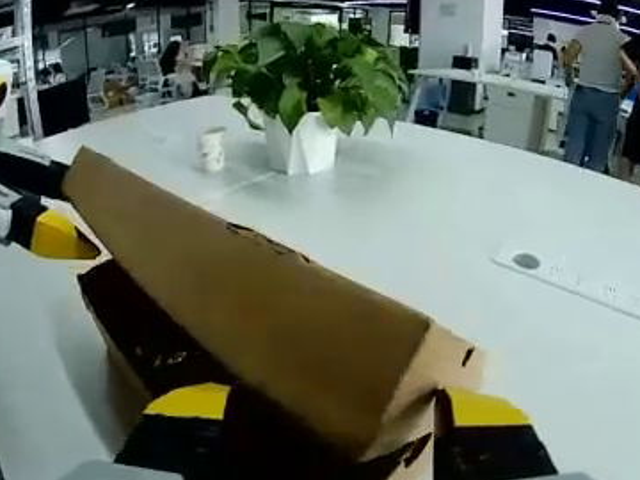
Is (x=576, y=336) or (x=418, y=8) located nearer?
(x=576, y=336)

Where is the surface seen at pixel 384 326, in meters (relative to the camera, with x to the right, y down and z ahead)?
(0.015, 0.021, 0.088)

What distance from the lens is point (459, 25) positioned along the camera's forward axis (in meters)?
4.452

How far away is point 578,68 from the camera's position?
195.0cm

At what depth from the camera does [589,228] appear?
0.528m

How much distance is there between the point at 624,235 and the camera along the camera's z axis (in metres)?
0.499

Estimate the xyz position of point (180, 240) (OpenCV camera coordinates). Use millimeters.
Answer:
(-53, 1, 135)

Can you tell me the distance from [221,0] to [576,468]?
7070 mm

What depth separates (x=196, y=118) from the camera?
4.153ft

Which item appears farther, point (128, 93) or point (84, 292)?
point (128, 93)

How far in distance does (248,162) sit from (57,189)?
557mm

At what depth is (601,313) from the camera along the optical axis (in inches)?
13.63

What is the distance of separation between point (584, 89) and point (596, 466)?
8.802 ft

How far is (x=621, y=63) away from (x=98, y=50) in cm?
713.4

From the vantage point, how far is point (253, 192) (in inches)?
25.80

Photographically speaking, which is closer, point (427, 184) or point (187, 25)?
point (427, 184)

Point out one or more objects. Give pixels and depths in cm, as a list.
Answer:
- plant (312, 93): 60.3 cm
- lid (253, 288): 10.9 cm

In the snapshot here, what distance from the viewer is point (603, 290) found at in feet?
1.252
